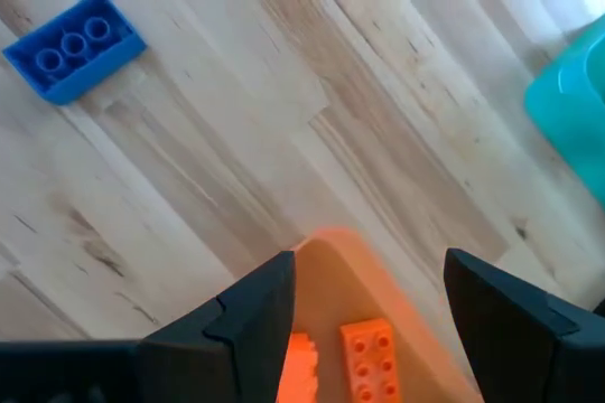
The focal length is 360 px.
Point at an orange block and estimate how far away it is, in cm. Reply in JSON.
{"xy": [371, 364], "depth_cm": 23.8}
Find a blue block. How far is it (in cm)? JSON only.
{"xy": [67, 55], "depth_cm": 20.7}
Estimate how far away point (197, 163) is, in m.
0.239
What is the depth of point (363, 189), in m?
0.258
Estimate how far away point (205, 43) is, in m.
0.241
